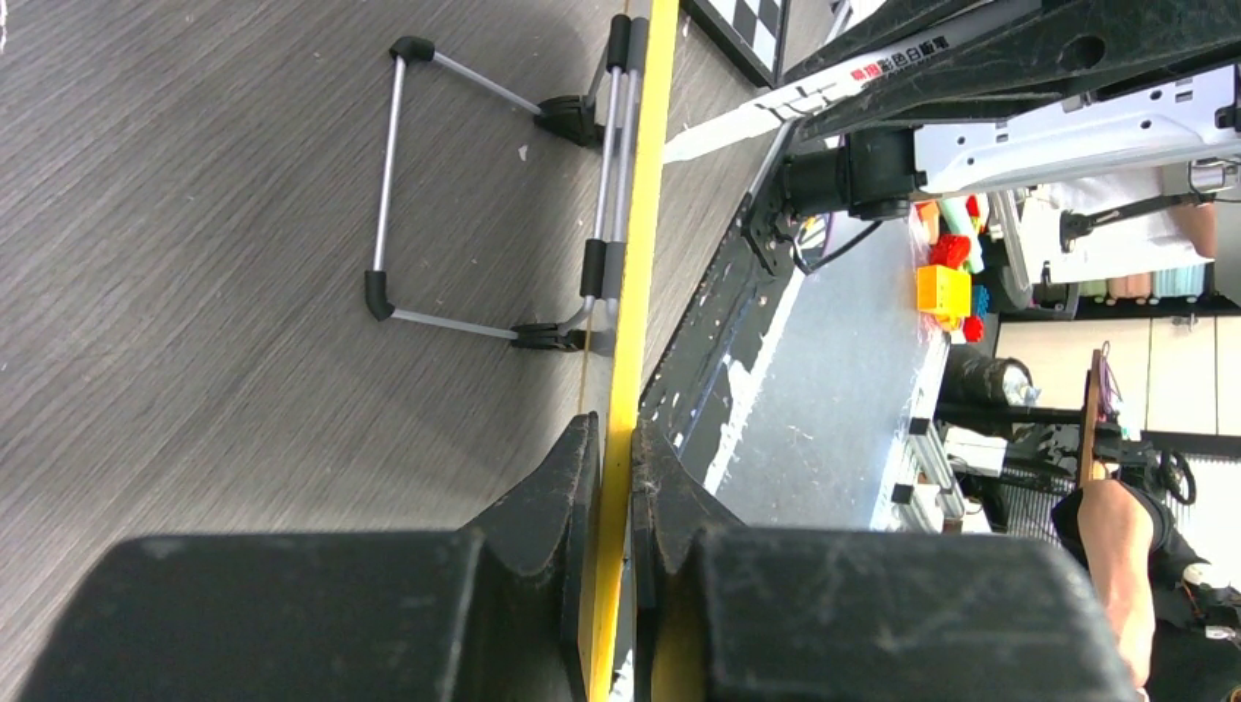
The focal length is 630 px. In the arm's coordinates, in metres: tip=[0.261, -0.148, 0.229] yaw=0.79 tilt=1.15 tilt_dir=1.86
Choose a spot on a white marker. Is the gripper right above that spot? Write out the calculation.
White marker: at (808, 95)
Spot straight below the gripper: (285, 410)
Error right in the image ≈ 0.063 m
Error up in the image ≈ 0.097 m
Image right, in the arm's axes = (cos(yaw), sin(yaw)) = (cos(0.79), sin(0.79)) = (0.704, 0.710)
Image up, in the arm's axes = (-sin(yaw), cos(yaw)) = (-0.710, 0.704)
Move = error right * image right + error up * image up = 0.063 * (0.704, 0.710) + 0.097 * (-0.710, 0.704) = (-0.025, 0.113) m
New position = tip + move = (0.261, -0.148) + (-0.025, 0.113) = (0.236, -0.035) m
Distance to move = sqrt((-0.025)^2 + 0.113^2) = 0.116 m
Lined up (within 0.02 m)? 0.116 >= 0.02, so no
